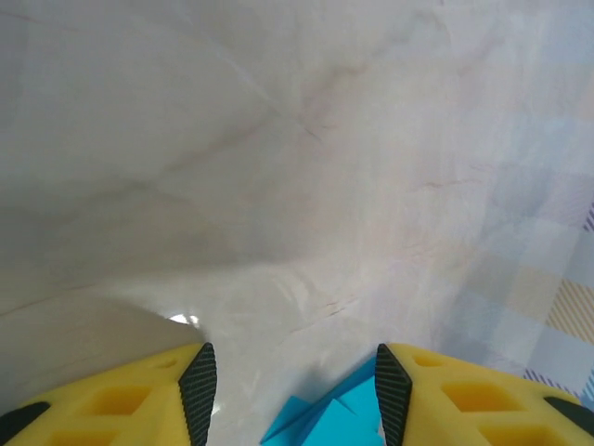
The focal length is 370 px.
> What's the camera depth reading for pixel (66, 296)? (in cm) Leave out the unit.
6.7
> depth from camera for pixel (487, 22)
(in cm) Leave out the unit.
14.3
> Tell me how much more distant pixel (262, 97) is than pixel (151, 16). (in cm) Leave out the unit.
2.0
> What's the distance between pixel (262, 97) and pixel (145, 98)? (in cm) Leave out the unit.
2.7
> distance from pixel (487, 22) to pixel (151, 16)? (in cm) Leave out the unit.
13.8
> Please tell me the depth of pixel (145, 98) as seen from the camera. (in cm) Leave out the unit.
6.5
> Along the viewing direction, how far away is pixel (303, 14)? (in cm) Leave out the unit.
8.3
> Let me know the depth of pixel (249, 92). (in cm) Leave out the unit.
8.0
